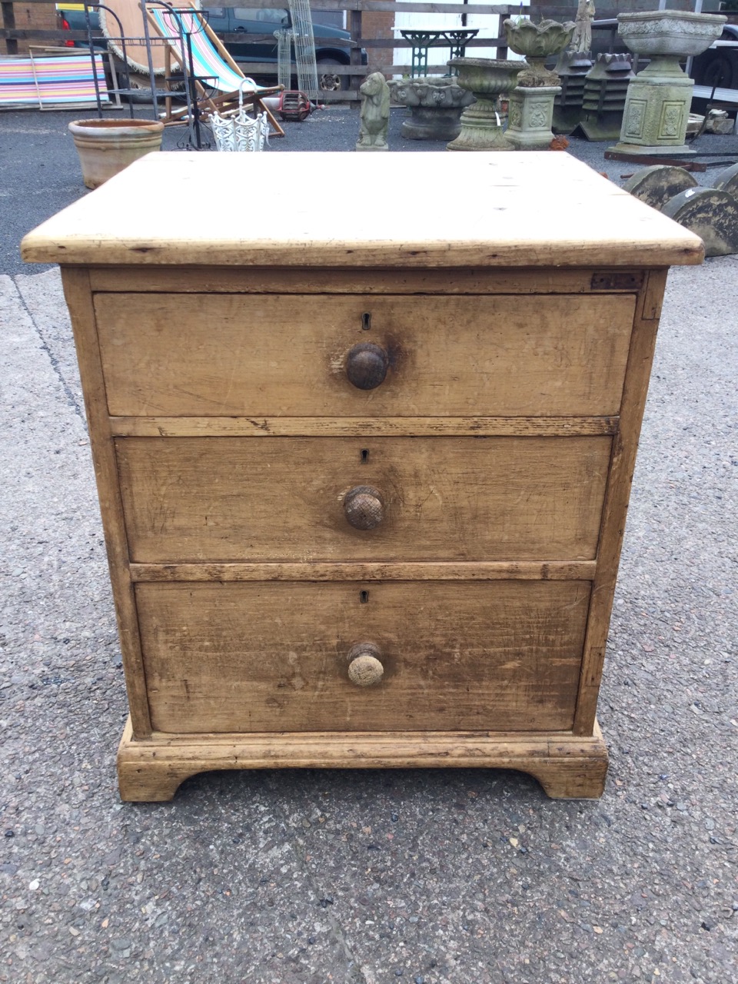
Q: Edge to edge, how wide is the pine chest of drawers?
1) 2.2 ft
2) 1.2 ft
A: 1) 2.2 ft
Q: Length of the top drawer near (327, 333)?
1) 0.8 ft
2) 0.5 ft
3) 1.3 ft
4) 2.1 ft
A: 4) 2.1 ft
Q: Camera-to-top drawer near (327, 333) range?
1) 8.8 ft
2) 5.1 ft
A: 2) 5.1 ft
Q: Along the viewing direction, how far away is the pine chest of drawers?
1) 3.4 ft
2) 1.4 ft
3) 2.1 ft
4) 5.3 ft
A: 4) 5.3 ft
